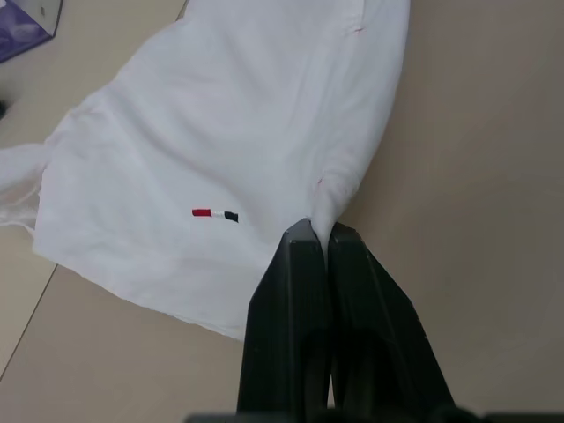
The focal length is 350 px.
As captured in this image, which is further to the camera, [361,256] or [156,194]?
[156,194]

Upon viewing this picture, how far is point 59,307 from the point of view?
0.257 metres

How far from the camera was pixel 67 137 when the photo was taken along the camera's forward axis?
0.268m

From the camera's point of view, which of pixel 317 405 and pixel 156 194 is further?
pixel 156 194

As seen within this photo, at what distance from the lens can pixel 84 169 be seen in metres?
0.251

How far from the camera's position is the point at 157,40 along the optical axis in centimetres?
27.2

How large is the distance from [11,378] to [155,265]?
14.9 cm

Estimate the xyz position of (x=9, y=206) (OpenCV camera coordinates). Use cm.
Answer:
(-21.6, -0.4, 27.0)

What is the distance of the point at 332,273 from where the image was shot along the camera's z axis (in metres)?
0.071

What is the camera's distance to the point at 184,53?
0.842 feet

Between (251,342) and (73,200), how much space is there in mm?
235

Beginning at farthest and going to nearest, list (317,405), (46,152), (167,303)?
(46,152) > (167,303) > (317,405)

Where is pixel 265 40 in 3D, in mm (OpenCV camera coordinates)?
(-12, -116, 235)

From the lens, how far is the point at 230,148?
221mm

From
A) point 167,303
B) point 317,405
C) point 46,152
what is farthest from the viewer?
point 46,152

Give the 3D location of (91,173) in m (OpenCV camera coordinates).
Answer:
(-0.138, -0.028, 0.248)

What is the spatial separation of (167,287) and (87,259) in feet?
0.215

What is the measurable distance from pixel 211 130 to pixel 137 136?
5.6cm

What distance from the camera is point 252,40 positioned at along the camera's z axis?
9.37 inches

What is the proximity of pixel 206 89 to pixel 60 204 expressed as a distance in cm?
13.3

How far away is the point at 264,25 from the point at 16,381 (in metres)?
0.303

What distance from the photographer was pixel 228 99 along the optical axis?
232 mm
